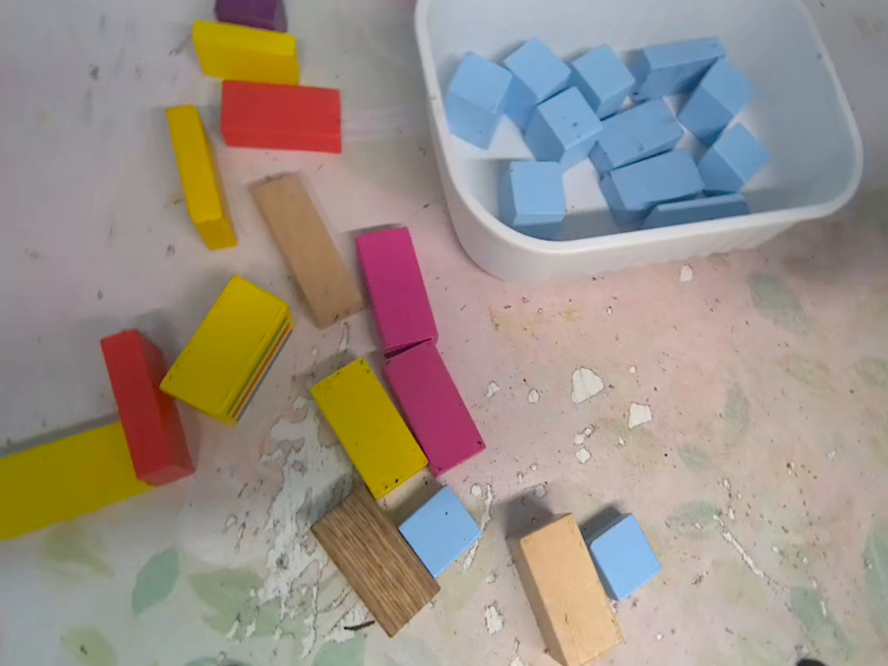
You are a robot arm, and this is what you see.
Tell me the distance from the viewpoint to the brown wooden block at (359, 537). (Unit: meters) Depth: 0.247 m.
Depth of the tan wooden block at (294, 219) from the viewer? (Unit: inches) Looks like 11.2 in.
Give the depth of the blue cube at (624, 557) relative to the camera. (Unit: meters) Around 0.276 m.
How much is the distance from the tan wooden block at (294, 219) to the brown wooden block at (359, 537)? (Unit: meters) Estimated: 0.155 m.
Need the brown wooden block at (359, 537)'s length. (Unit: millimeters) It's about 58 mm long.
